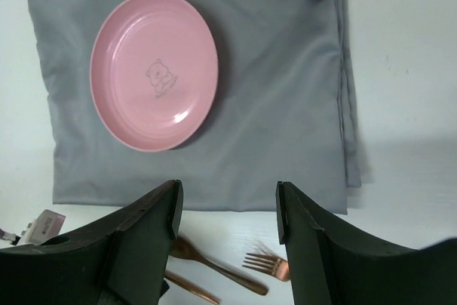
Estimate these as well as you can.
Left or right of the claw is the spoon?
Left.
Left or right of the claw is the cloth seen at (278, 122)?
Right.
Left or right of the claw is the plate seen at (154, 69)?
Left.
Left or right of the claw is the fork?
Right.
Along the gripper's pointing direction, would the spoon lie beyond a 1 inch advance? Return a boolean.
True
how far ahead of the gripper tips is the plate along its axis
10.0 inches.
